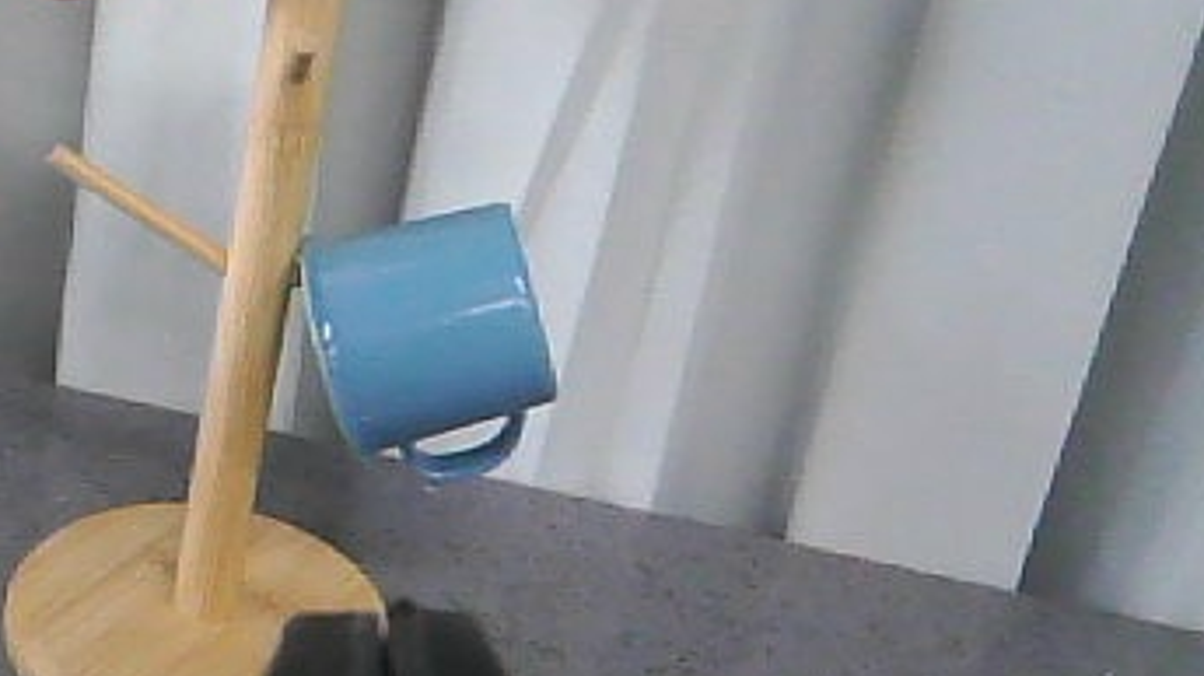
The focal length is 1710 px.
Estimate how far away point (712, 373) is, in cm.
68.6
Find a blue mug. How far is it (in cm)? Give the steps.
Location: (425, 316)
Opposite edges: (325, 372), (540, 327)
Size in pixels = sqrt((540 - 325)^2 + (372 - 327)^2) = 220 px
Real size: about 6.7 cm
Depth = focal length * real size / size in pixels = 1710 * 6.7 / 220 = 52.1 cm
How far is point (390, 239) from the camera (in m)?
0.53
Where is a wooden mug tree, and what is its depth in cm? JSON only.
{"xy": [152, 607], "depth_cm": 56.9}
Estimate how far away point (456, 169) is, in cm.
65.8
